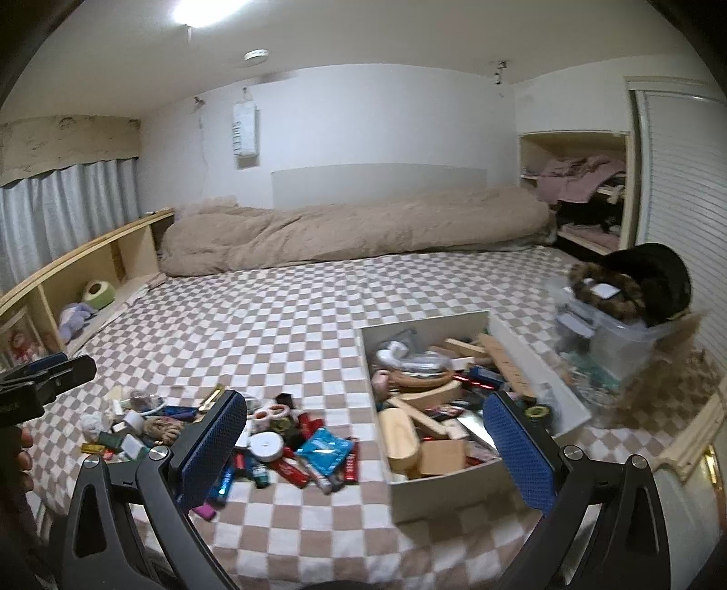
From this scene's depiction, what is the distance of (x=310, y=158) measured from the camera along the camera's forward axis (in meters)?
1.228

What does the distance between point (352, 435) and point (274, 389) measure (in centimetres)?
18.9

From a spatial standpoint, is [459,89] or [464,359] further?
[459,89]

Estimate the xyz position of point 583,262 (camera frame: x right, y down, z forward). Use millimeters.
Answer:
(1007, -233, 1001)

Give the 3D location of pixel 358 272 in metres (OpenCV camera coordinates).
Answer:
(-0.030, -0.146, 1.018)

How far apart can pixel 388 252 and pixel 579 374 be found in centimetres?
88.0

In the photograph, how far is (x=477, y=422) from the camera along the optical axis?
1.012 feet

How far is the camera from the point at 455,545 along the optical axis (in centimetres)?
22.8

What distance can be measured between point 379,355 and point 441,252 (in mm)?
813

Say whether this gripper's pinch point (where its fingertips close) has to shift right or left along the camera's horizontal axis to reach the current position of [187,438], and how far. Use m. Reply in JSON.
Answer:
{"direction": "left", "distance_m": 0.059}

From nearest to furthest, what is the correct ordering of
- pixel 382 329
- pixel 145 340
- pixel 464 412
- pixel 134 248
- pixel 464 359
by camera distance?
1. pixel 464 412
2. pixel 464 359
3. pixel 382 329
4. pixel 145 340
5. pixel 134 248

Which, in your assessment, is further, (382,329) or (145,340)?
(145,340)

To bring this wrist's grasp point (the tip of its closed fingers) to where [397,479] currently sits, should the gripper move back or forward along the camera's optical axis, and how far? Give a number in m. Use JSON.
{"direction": "forward", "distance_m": 0.140}

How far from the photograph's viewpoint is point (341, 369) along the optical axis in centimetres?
55.9

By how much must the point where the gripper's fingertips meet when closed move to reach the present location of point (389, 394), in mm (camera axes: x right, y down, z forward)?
(32, 84, 268)

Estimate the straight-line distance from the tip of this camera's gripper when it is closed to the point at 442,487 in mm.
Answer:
191

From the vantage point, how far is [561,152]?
3.754 ft

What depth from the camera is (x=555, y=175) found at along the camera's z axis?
1.053m

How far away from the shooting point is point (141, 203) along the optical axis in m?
1.175

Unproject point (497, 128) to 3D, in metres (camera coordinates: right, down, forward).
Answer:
(0.736, -1.031, 1.200)

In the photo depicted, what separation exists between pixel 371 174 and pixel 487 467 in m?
1.361

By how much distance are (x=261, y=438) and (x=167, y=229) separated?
1206mm

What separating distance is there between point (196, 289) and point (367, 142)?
1.044 metres

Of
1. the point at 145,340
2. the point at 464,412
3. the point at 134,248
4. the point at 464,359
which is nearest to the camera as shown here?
the point at 464,412

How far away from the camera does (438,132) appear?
47.70 inches

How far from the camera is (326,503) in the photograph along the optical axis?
300 mm

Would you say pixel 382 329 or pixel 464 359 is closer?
pixel 464 359
